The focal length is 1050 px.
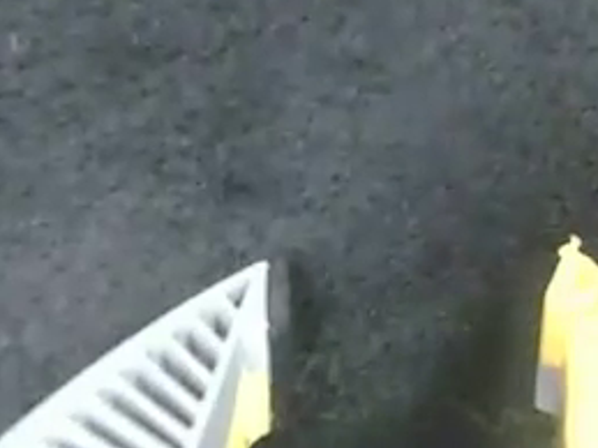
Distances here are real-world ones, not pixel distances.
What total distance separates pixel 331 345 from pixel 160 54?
42 millimetres

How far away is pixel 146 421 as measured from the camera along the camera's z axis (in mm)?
100

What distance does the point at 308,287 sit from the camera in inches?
5.22

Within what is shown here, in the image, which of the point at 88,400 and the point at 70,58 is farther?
the point at 70,58

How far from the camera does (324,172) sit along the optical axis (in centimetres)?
13.0

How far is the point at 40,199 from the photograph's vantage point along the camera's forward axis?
0.125 meters

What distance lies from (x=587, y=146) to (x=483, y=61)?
0.060ft

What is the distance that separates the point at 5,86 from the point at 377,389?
0.059 meters

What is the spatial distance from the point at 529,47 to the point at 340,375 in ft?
0.159

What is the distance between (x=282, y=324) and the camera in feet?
0.432

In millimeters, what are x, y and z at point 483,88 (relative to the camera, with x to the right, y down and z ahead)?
(24, -17, 132)

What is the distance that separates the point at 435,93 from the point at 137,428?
57 mm

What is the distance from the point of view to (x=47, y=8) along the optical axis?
4.79 inches

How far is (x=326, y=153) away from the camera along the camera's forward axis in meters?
0.130

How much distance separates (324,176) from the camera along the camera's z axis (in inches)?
5.14

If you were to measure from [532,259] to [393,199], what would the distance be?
2.1cm

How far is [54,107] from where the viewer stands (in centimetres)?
12.4

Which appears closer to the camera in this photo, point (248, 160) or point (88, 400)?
point (88, 400)

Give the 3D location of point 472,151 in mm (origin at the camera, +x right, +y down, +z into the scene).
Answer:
(22, -9, 133)

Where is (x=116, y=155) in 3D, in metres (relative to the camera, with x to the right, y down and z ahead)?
(-0.022, -0.008, 0.126)

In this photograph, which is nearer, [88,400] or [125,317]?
[88,400]
